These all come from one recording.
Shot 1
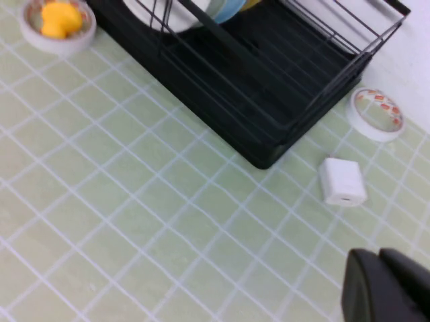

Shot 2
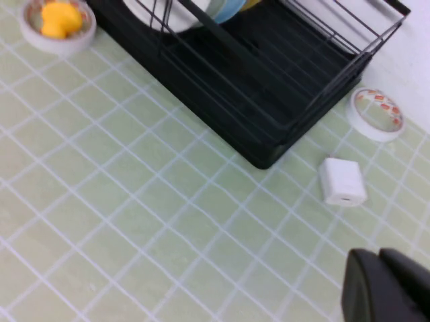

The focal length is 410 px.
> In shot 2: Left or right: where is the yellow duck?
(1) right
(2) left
(2)
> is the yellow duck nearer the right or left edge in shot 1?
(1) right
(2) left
(2)
